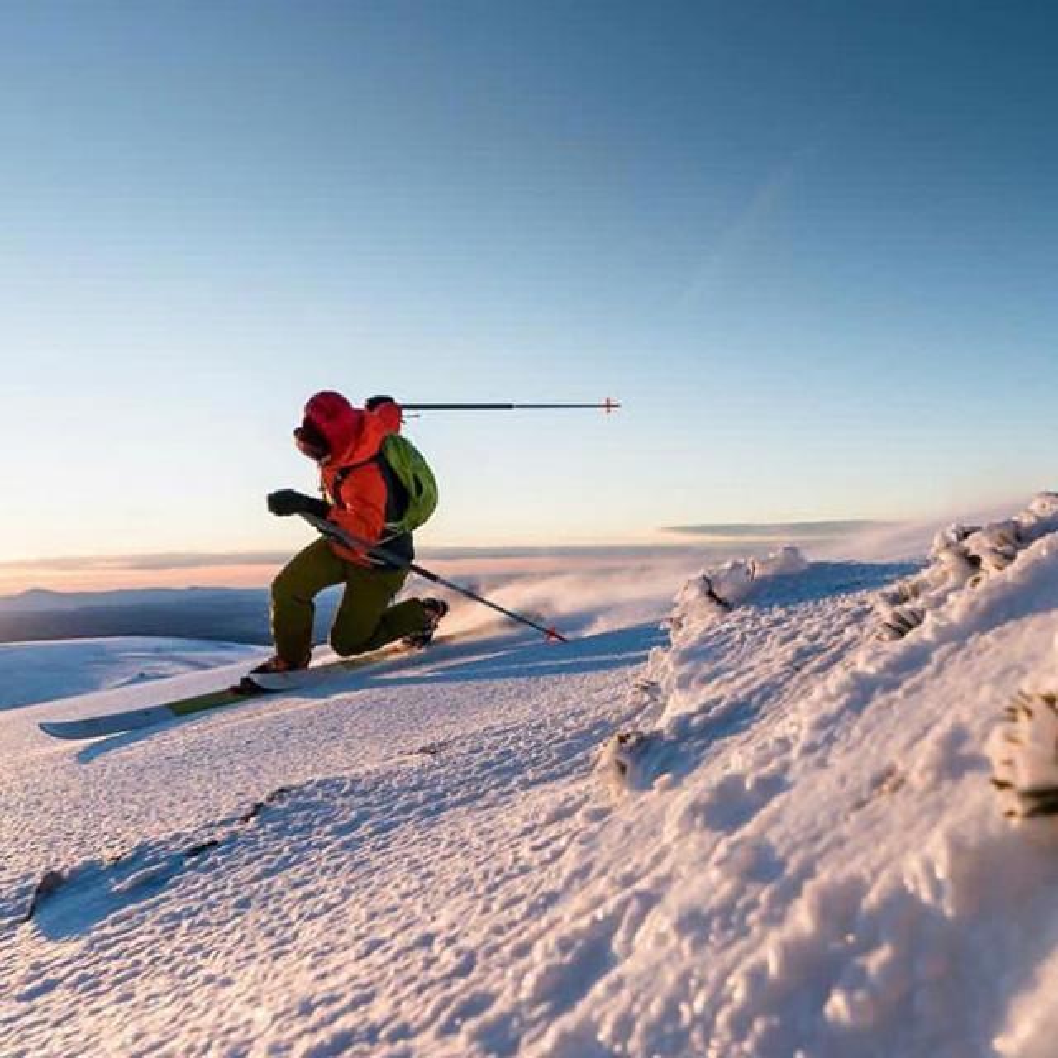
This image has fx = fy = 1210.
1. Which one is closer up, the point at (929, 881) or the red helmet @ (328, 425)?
the point at (929, 881)
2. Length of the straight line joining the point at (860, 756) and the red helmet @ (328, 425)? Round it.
3.0 m
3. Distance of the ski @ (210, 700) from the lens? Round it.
5.0 m
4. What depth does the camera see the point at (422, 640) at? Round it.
5.6 m
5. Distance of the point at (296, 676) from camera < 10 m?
yep
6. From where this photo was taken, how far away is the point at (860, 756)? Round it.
2.3 m
